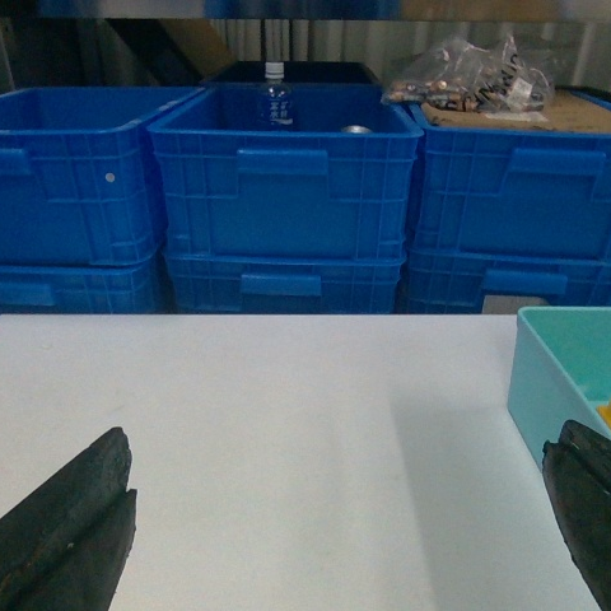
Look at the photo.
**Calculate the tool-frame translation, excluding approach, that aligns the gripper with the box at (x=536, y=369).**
7.2 in right, then 6.9 in down

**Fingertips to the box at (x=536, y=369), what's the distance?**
Around 14.3 in

